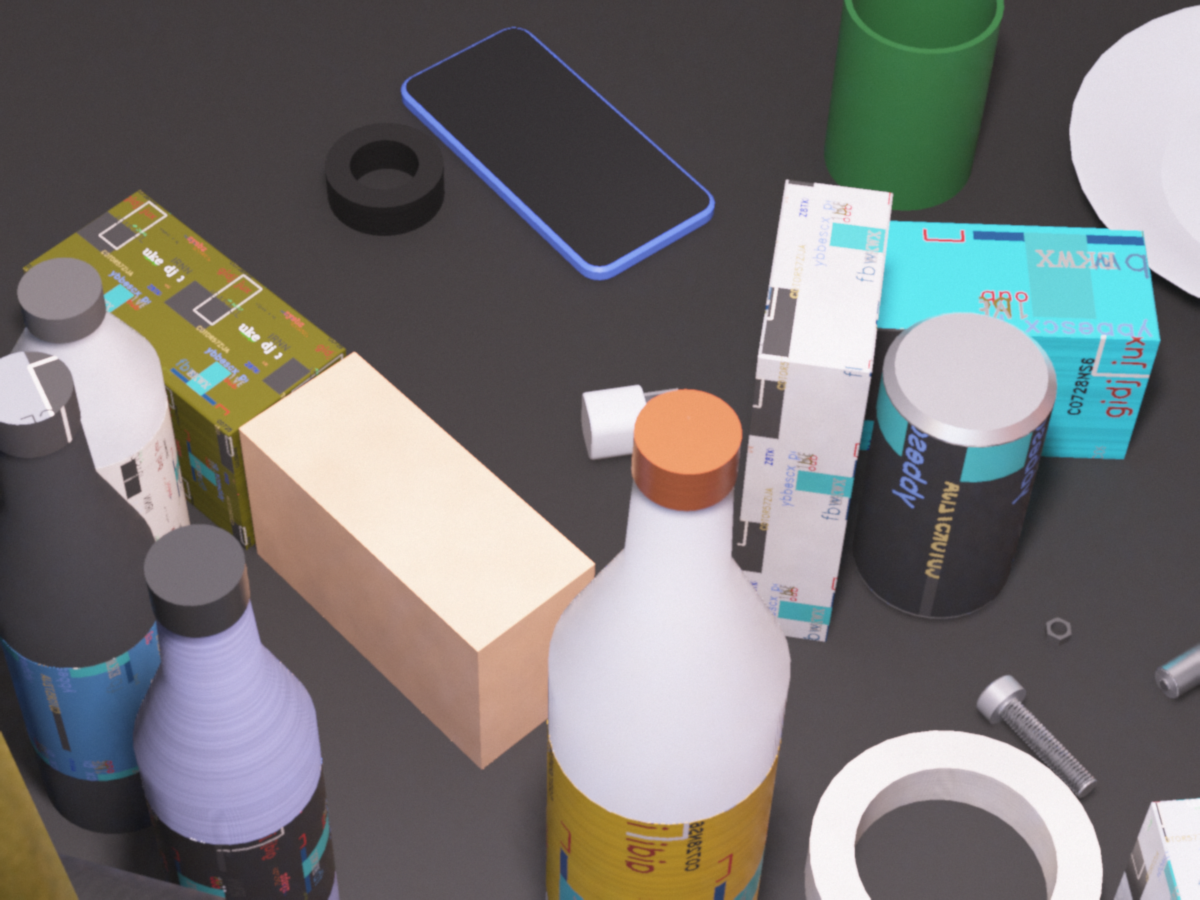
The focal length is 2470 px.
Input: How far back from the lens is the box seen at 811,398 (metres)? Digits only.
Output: 0.886
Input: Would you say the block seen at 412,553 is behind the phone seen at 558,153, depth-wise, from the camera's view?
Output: no
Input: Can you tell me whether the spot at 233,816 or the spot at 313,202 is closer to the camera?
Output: spot at 233,816
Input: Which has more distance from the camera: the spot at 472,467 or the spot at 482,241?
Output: spot at 482,241
